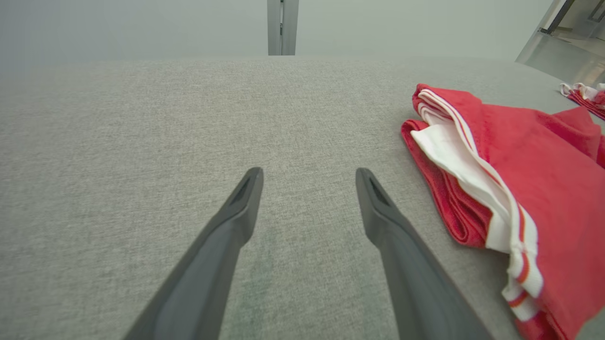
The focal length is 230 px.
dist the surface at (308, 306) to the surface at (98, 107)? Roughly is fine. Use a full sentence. Between the surface at (308, 306) and the surface at (98, 107), the distance is 23 centimeters.
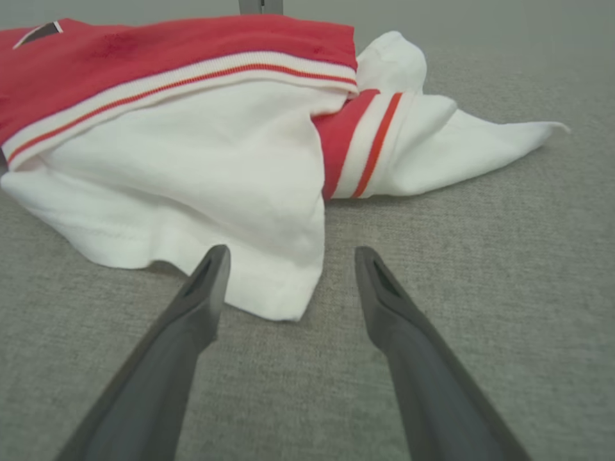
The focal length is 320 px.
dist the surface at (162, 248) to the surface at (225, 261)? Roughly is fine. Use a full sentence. Between the surface at (162, 248) and the surface at (225, 261), the distance is 4 centimeters.
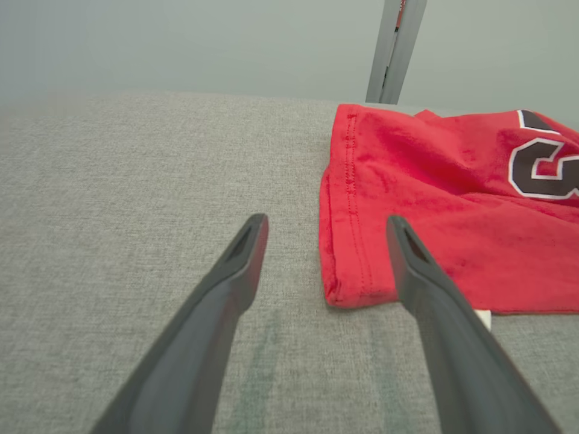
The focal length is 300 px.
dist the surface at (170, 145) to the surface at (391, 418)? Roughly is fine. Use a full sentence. Between the surface at (170, 145) and the surface at (391, 418), the distance is 23 centimeters.
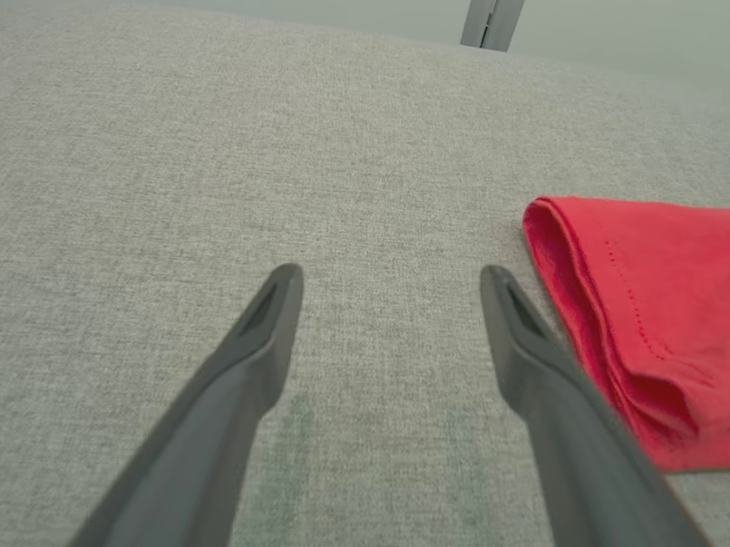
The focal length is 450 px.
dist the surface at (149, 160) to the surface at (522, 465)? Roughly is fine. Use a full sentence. Between the surface at (149, 160) and the surface at (522, 465), the distance is 19 centimeters.
